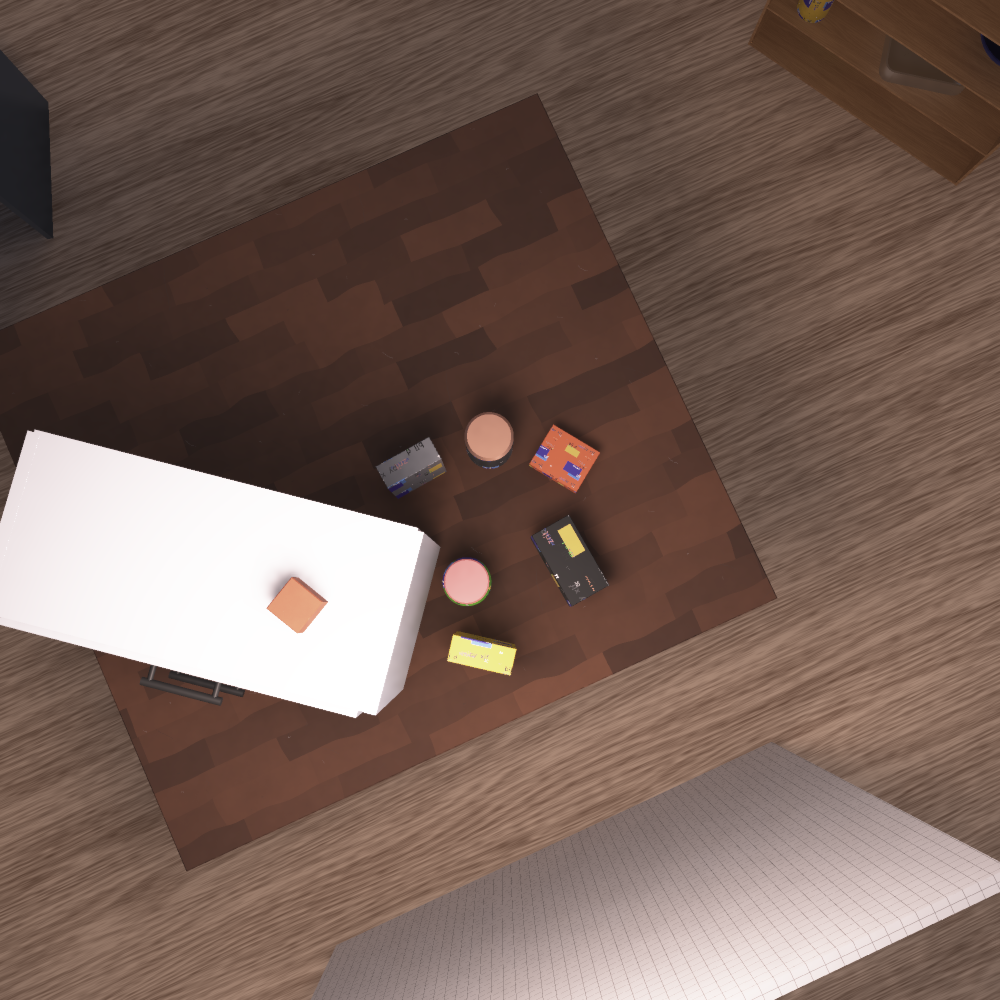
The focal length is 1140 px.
What's the camera depth reading for the can at (489, 440) in m?
Roughly 1.7 m.
For this image, is the spot at (478, 458) less than 3 m away from the camera? Return a boolean.
true
how far between the box at (569, 561) and the spot at (478, 458)
Report lengths in m.
Roughly 0.2 m.
Is the jar at (467, 581) nearer than 4 m to the camera or not? Return a boolean.
true
